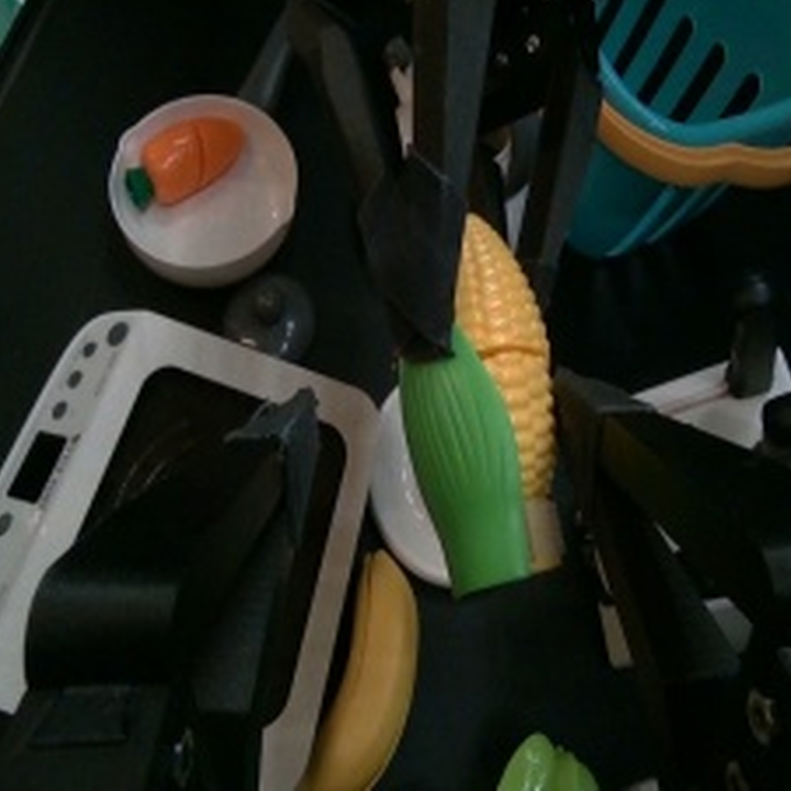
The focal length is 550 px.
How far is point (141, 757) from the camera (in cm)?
6.6
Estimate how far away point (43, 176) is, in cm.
36.8
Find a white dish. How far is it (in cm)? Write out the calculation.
Position in the image: (222, 236)
Edges: (110, 190), (295, 190)
Size in the image = 295 - 110 = 185 px
Physical size ≈ 11.2 cm
Depth = focal length × physical size / size in the image = 550 × 11.2 / 185 = 33.3 cm
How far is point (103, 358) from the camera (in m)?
0.288
